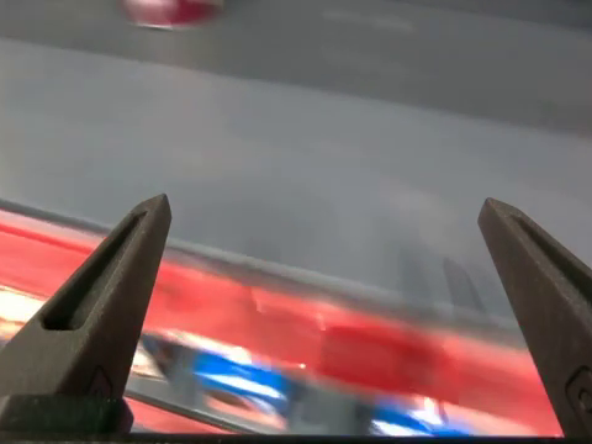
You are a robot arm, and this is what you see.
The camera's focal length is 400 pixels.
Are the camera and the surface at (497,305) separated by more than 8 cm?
yep

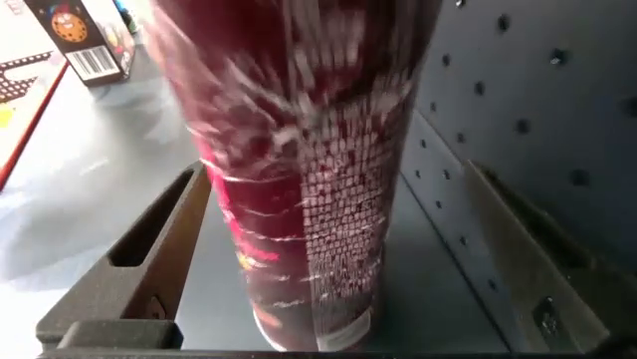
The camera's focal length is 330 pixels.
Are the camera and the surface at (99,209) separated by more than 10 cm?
yep

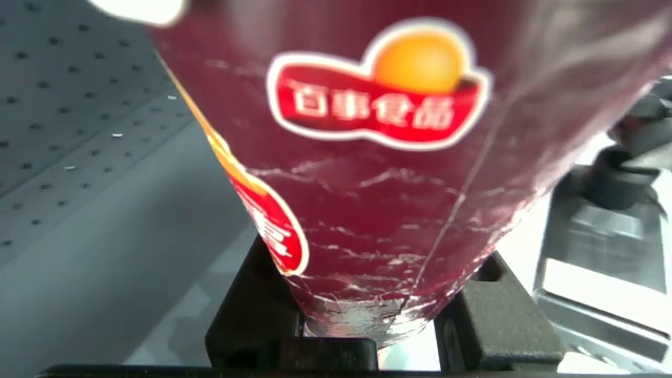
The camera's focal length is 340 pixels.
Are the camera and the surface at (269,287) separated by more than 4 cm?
yep

